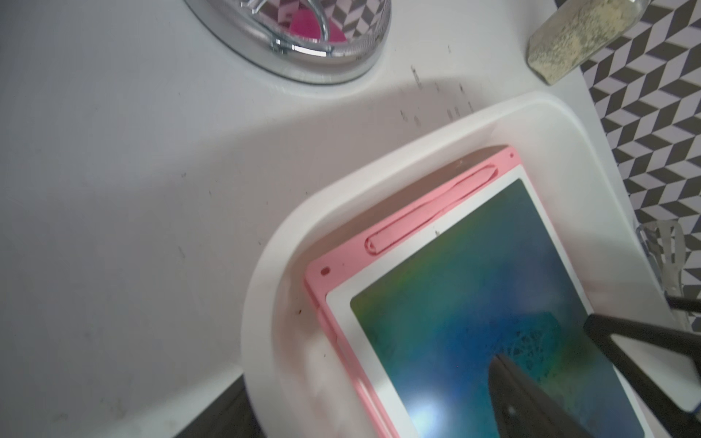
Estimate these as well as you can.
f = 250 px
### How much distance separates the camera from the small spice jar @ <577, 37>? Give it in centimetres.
28.4

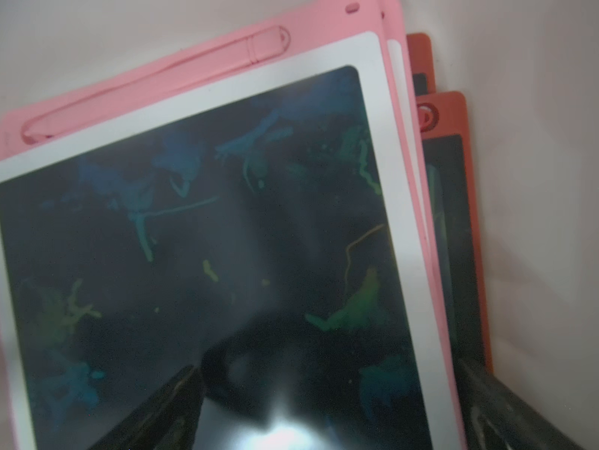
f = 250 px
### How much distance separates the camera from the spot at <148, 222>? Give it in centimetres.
9.8

